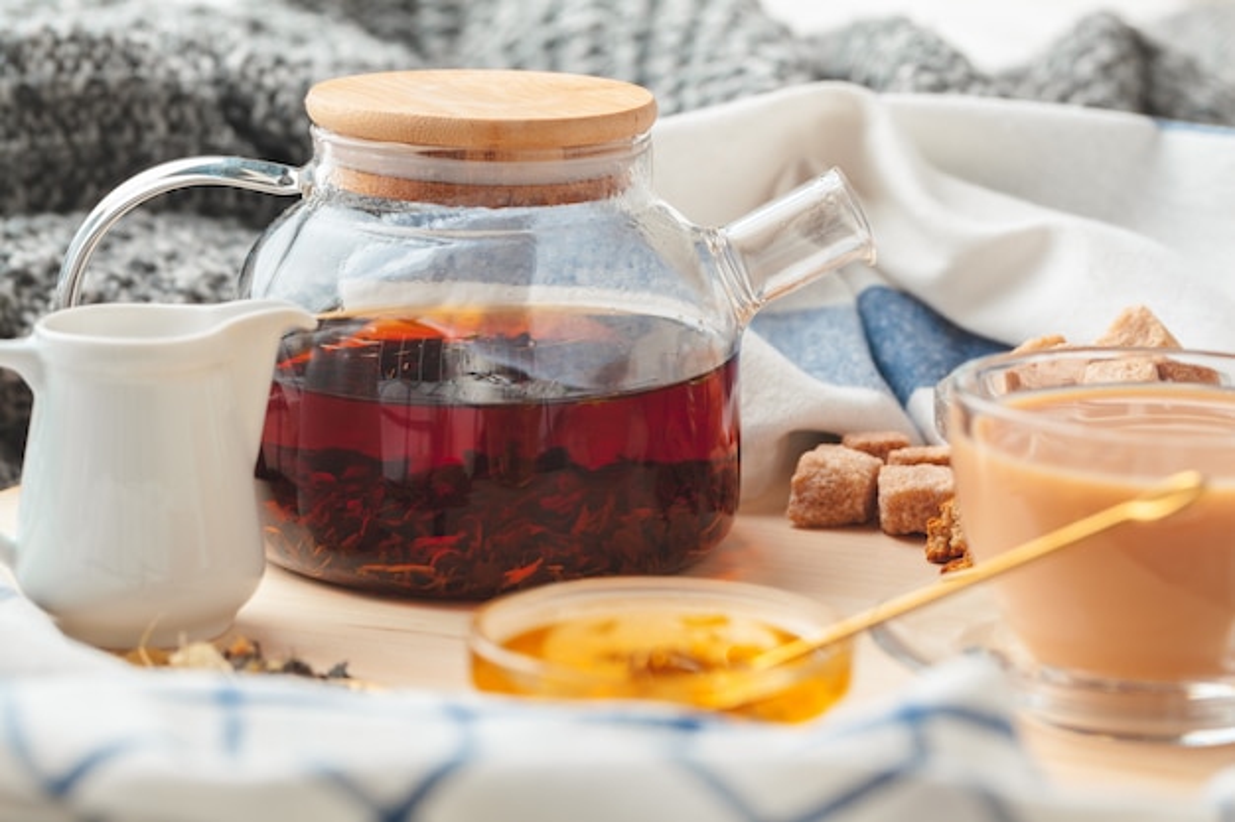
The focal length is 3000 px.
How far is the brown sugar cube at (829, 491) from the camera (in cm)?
78.8
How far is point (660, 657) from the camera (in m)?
0.65
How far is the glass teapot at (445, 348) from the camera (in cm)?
72.4
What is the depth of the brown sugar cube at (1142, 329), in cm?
79.5
